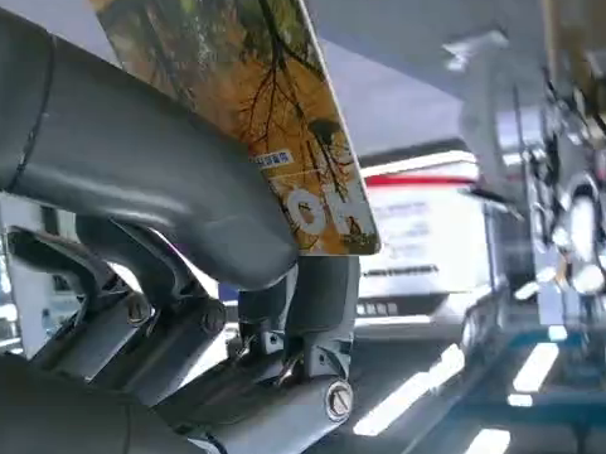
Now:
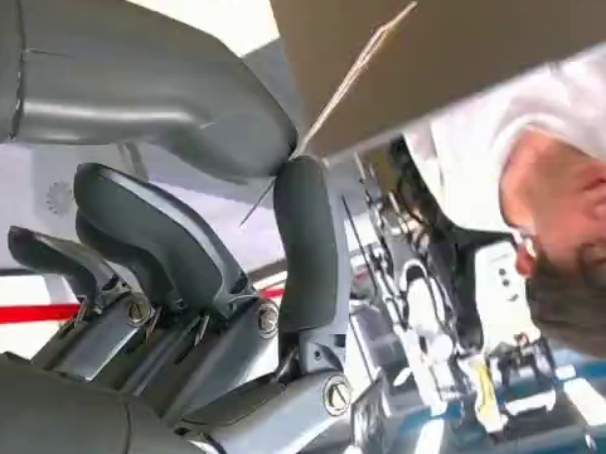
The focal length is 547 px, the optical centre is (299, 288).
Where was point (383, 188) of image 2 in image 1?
[573, 86]
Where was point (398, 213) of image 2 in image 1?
[583, 118]
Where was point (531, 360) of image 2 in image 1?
out of view
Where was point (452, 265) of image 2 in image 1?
out of view
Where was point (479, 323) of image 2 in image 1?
out of view
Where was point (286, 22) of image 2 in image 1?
out of view
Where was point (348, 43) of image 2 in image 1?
out of view
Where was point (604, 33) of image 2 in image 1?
out of view
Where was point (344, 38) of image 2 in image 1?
out of view
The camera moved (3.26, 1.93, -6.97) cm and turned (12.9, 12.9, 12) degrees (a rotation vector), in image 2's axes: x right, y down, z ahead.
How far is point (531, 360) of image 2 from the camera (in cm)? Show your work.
Match in image 1: out of view, so can't triangulate
Depth by eye ≈ 210.4 cm
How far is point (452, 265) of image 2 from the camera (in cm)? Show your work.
Match in image 1: out of view, so can't triangulate
Depth by eye ≈ 208.7 cm
